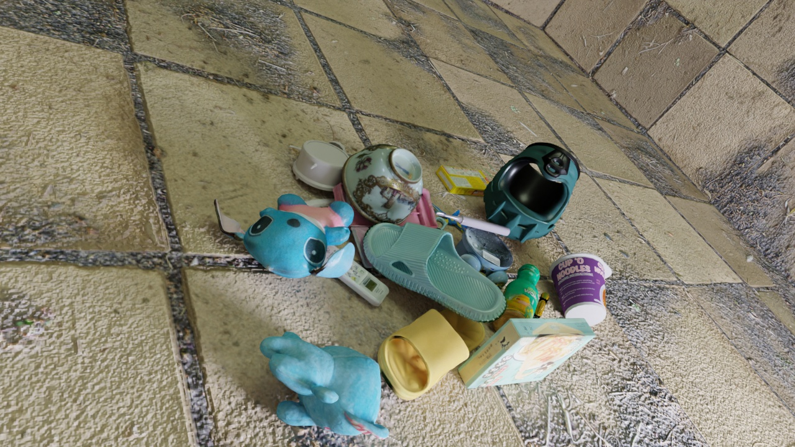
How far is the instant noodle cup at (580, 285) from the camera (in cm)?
122.2
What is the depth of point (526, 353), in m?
0.911
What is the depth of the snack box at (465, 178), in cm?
140.4
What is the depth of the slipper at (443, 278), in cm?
94.9
